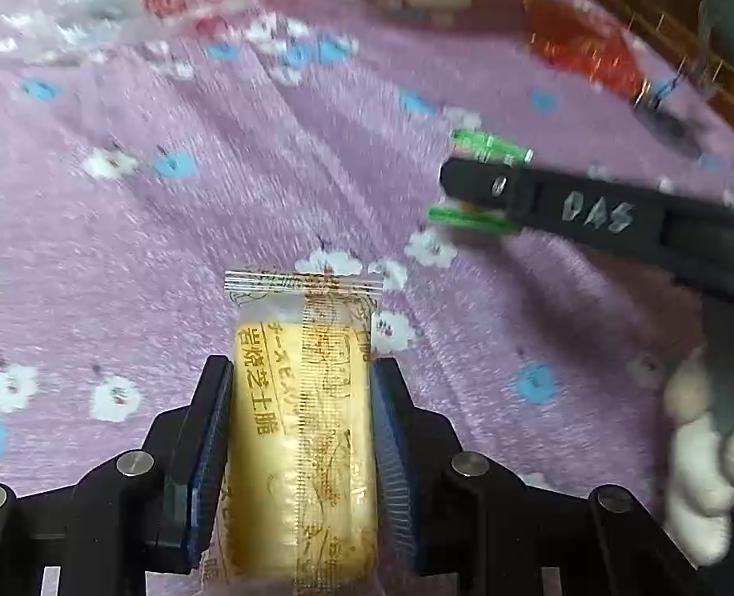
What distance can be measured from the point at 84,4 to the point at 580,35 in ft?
1.436

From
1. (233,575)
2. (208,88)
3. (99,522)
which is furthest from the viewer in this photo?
(208,88)

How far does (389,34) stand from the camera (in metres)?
0.336

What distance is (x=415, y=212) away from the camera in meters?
0.232

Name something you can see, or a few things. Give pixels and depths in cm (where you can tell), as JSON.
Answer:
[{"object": "clear printed wrapper", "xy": [300, 438]}, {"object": "purple flowered tablecloth", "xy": [162, 117], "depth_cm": 23.5}]

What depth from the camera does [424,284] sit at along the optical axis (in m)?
0.208

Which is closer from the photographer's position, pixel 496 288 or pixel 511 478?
pixel 511 478

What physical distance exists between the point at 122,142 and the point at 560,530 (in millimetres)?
245

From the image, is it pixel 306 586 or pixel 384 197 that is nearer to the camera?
pixel 306 586

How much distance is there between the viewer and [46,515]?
0.064 m

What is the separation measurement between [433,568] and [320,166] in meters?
0.201

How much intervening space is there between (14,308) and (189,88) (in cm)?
16.2

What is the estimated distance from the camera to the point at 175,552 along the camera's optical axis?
6.4cm

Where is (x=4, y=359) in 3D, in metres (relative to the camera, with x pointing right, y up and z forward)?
(-0.132, -0.026, 0.146)

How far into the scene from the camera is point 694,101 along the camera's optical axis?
39.9cm

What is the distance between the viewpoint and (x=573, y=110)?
331 mm

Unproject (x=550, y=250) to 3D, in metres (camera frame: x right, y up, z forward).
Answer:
(0.093, 0.022, 0.236)

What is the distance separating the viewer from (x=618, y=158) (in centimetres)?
30.7
